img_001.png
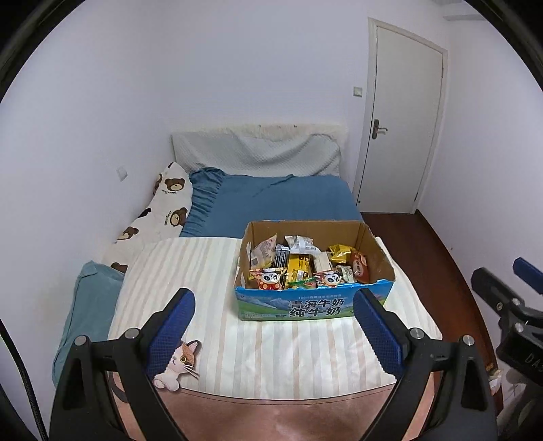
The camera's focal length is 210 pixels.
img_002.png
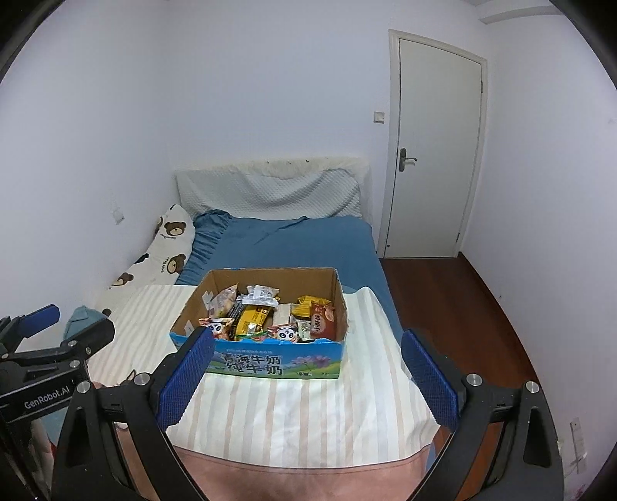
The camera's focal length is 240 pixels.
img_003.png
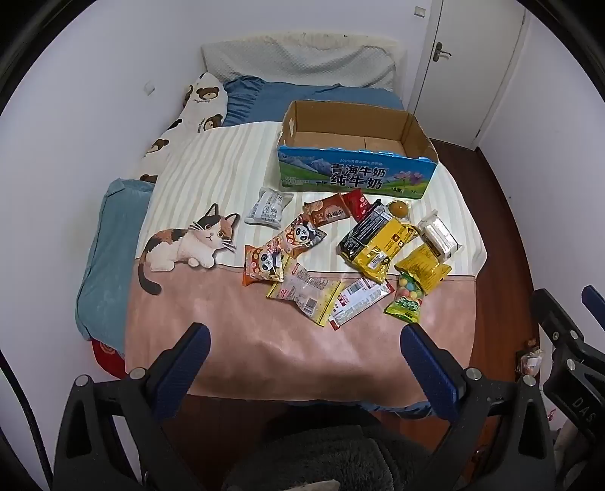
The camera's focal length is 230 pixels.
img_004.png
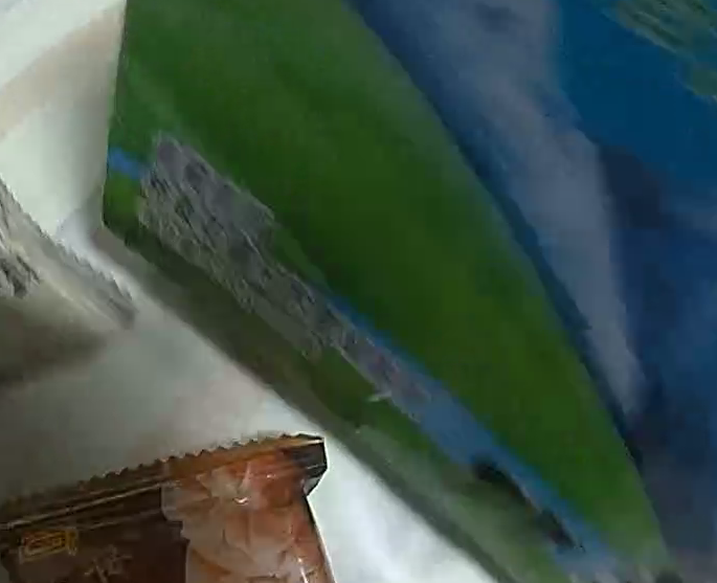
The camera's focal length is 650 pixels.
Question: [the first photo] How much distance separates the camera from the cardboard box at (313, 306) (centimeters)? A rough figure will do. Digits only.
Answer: 40

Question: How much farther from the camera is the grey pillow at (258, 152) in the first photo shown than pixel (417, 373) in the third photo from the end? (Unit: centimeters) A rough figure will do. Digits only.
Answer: 150

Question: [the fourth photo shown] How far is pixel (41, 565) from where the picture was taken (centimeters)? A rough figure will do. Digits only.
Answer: 8

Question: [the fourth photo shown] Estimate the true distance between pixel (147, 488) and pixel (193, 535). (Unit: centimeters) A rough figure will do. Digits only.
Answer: 1

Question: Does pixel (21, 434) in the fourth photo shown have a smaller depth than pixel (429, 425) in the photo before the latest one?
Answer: Yes

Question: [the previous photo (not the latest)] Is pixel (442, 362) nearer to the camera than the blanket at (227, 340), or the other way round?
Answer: pixel (442, 362)

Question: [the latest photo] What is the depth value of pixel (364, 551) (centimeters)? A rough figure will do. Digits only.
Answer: 11

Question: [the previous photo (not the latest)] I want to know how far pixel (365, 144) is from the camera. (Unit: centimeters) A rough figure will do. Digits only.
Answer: 55

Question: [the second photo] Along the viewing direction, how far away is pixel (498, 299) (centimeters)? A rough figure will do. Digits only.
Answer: 140

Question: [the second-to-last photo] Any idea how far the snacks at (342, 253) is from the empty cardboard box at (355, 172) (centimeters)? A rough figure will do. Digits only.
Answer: 16

